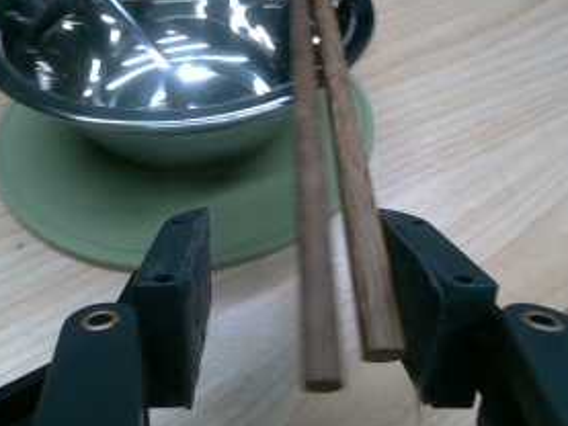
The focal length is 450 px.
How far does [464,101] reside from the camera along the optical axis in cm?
21.4

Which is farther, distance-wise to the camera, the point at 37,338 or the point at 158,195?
the point at 158,195

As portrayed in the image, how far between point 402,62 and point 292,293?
146mm

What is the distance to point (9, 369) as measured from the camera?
0.122 metres

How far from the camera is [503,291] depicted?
0.493ft

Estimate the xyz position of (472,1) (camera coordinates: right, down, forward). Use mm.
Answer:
(112, -127, 277)

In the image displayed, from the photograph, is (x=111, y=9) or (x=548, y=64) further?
(x=548, y=64)

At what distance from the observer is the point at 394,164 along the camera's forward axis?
184 millimetres

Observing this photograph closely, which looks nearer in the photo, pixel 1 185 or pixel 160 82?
pixel 1 185

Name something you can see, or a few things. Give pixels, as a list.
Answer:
- chopsticks (359, 207)

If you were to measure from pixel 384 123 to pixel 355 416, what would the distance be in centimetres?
12.5

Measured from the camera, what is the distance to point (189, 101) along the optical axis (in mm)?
174

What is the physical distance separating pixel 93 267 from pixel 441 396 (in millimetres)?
115

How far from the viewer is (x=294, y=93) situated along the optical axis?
108mm

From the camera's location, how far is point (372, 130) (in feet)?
0.632

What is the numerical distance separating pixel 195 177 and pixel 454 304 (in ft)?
0.383

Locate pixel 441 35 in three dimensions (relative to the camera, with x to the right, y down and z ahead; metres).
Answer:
(0.085, -0.096, 0.250)

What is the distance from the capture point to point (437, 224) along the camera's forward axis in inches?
6.55
